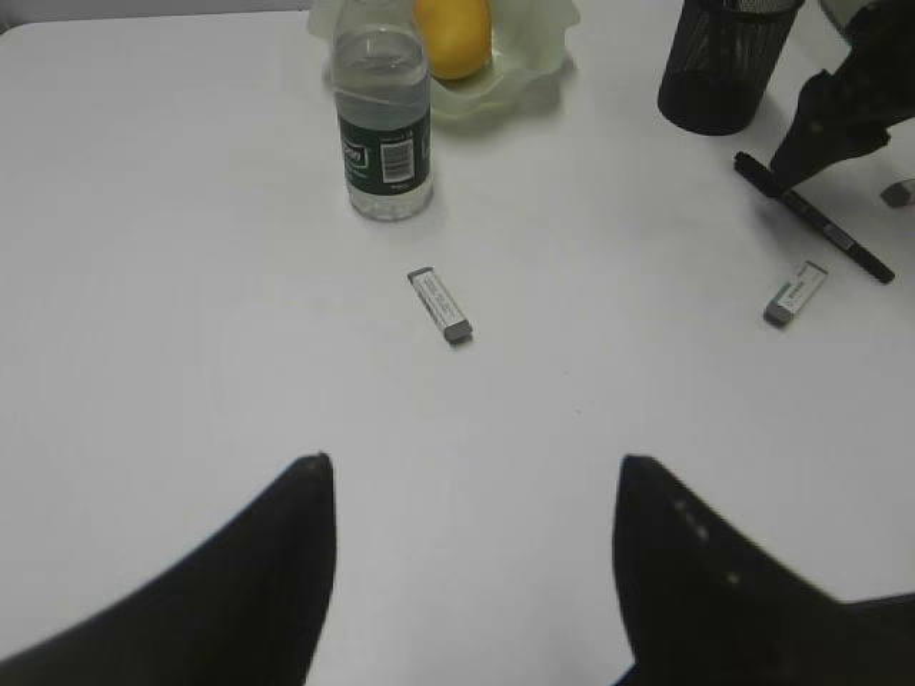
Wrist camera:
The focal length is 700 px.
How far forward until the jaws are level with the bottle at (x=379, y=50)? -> About 0.327 meters
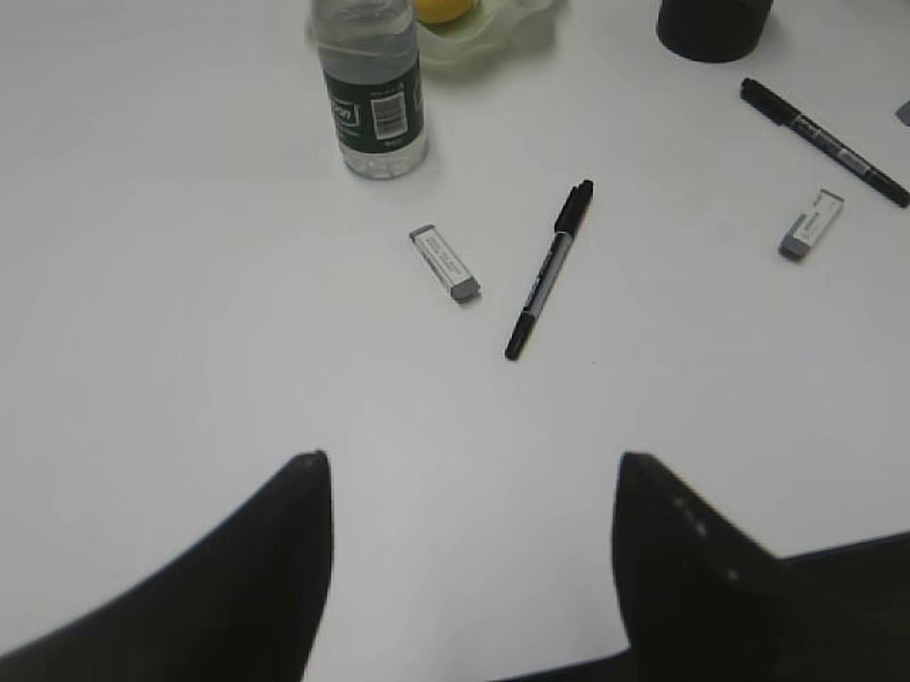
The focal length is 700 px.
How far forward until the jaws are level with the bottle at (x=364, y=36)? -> About 0.311 meters
